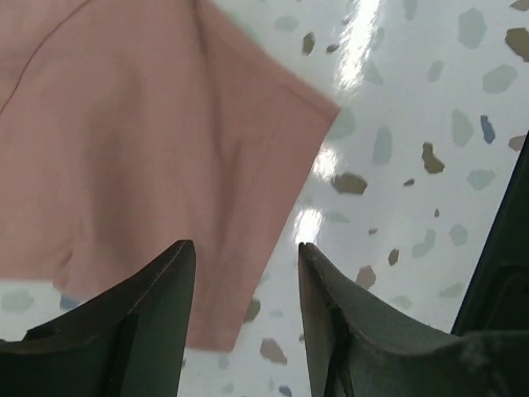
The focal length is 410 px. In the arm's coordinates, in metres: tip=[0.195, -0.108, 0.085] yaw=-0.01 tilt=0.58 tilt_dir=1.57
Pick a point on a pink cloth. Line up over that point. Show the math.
Pink cloth: pixel (108, 125)
Where the gripper would land: (251, 188)
Error right in the picture ≈ -0.075 m
Error up in the picture ≈ 0.034 m
Picture right, in the arm's axes = (cos(yaw), sin(yaw)) = (cos(-0.01), sin(-0.01)) = (1.000, -0.010)
Picture up, in the arm's axes = (-sin(yaw), cos(yaw)) = (0.010, 1.000)
Move = error right × picture right + error up × picture up = -0.075 × (1.000, -0.010) + 0.034 × (0.010, 1.000) = (-0.075, 0.035) m
Goal = tip + move = (0.195, -0.108) + (-0.075, 0.035) = (0.120, -0.073) m
Length of the move = √((-0.075)² + 0.035²) = 0.083 m
Lined up before moving (within 0.02 m)? 0.083 ≥ 0.02, so no
